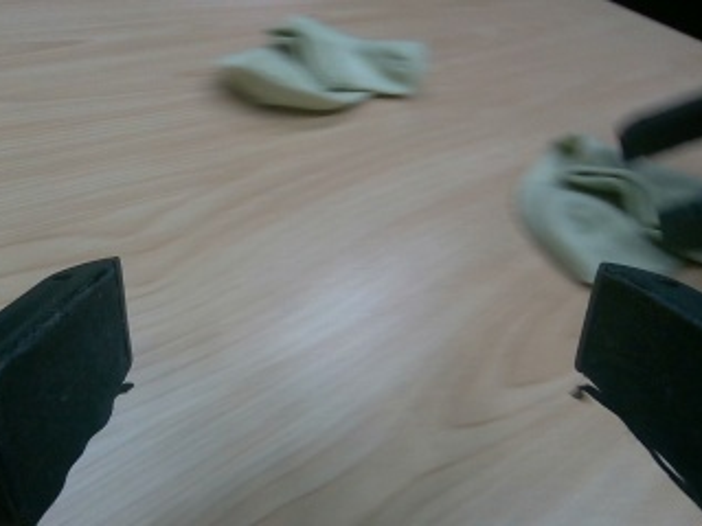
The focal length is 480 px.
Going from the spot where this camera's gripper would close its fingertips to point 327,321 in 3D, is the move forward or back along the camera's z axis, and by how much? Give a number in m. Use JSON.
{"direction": "forward", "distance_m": 0.050}

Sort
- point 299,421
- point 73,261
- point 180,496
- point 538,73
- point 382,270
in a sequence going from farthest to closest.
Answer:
point 538,73
point 382,270
point 73,261
point 299,421
point 180,496

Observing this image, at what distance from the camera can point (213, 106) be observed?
24.3 centimetres

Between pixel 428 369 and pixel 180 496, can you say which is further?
pixel 428 369

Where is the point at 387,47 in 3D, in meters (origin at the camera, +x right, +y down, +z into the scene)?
(0.022, -0.133, 0.294)

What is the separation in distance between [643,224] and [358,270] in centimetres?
14.5

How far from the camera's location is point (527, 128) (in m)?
0.298

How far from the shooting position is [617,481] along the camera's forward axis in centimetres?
14.6

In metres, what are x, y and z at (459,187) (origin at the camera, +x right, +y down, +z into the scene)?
(0.052, -0.037, 0.237)

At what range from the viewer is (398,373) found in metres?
0.155

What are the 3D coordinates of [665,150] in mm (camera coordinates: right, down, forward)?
(153, -55, 246)

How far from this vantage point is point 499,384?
0.161 meters

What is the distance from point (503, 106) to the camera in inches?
12.32

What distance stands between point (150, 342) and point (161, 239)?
4.6 centimetres

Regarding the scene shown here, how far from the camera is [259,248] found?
0.590ft

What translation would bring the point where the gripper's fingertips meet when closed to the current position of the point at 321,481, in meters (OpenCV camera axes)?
(-0.008, 0.051, 0.013)

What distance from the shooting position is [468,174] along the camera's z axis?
0.248 metres

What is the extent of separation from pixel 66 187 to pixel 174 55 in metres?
0.132

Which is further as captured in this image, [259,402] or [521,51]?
[521,51]

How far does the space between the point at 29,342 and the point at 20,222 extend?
0.438 feet

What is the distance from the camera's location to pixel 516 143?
282 millimetres

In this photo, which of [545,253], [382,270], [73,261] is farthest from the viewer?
[545,253]

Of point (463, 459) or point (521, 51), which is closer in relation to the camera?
point (463, 459)

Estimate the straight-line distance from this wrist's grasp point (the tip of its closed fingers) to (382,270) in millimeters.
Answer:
74

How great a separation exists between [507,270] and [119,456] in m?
0.157

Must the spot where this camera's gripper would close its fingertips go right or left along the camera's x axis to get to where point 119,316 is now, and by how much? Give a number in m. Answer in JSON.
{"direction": "left", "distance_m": 0.040}

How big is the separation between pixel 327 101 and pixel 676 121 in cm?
16.8
